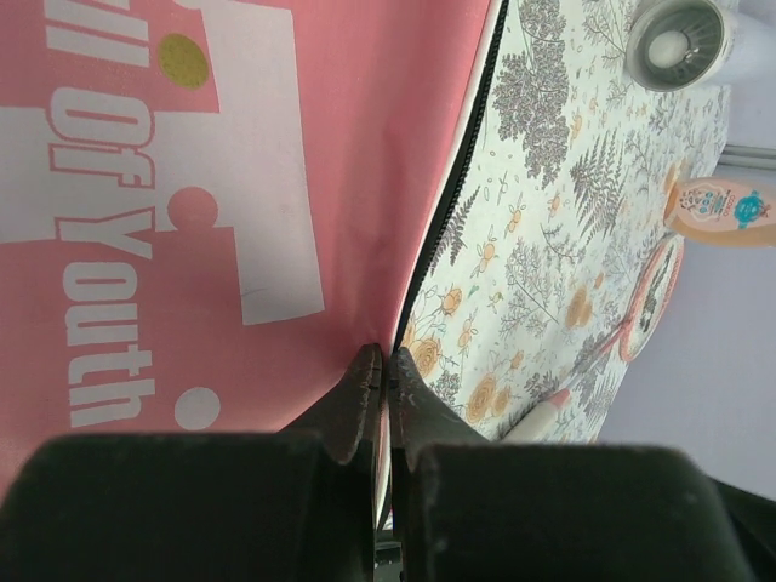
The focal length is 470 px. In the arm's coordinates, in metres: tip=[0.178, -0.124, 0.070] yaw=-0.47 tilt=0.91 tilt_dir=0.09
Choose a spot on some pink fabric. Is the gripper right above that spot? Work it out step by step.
Pink fabric: pixel (383, 66)
Spot straight below the gripper: (342, 335)
Offset right in the picture ~ 0.022 m
Offset up in the picture ~ 0.083 m
Picture right, in the arm's axes = (cos(yaw), sin(yaw)) = (cos(-0.47), sin(-0.47)) = (0.892, -0.453)
Picture up, in the arm's axes = (-sin(yaw), cos(yaw)) = (0.453, 0.892)
Move = offset right * picture right + offset up * picture up = 0.022 * (0.892, -0.453) + 0.083 * (0.453, 0.892) = (0.057, 0.064) m
Goal = tip + move = (0.178, -0.124) + (0.057, 0.064) = (0.235, -0.060) m
Length of the move = sqrt(0.057**2 + 0.064**2) = 0.086 m
Lined up (within 0.02 m)? 0.086 >= 0.02, so no
